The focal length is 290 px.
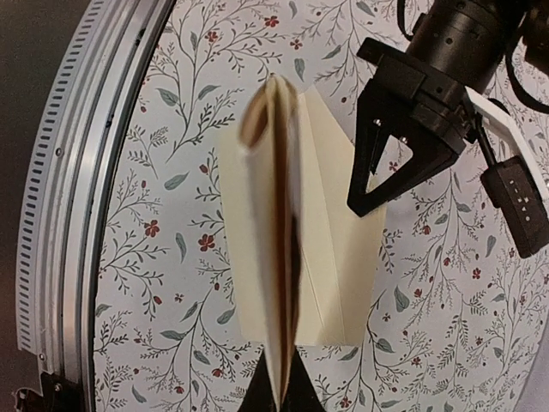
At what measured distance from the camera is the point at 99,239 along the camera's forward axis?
0.292m

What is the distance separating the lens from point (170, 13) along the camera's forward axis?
31.0 centimetres

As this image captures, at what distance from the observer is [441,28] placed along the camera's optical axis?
0.129 metres

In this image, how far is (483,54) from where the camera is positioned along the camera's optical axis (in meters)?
0.123

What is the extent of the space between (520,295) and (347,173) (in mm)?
394

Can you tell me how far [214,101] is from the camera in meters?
0.308

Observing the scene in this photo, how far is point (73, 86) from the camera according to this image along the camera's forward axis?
294 mm

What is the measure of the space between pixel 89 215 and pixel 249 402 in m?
0.313

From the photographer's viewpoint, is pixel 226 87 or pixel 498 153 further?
pixel 498 153

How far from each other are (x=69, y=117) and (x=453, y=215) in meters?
0.500

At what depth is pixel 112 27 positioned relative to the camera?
301mm

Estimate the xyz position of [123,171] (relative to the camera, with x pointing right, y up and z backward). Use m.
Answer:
(-0.170, 0.037, -0.297)

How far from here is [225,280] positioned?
11.85 inches

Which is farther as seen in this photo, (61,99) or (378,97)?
(61,99)

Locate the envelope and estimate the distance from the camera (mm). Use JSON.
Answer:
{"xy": [343, 257], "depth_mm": 201}

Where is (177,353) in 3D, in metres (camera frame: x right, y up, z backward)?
(-0.113, -0.170, -0.293)

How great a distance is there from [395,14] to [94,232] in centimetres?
48.6

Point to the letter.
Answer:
(274,215)

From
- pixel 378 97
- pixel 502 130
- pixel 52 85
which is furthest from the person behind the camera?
pixel 52 85
